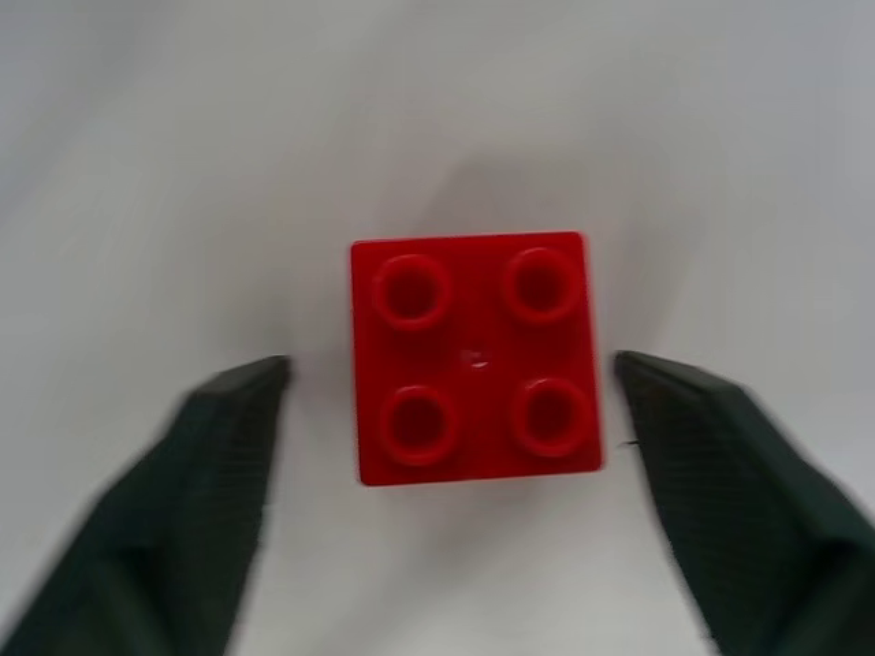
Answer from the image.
**More than 3 inches wide: is that true of the red cube near (472, 327)? Answer yes or no.**
No.

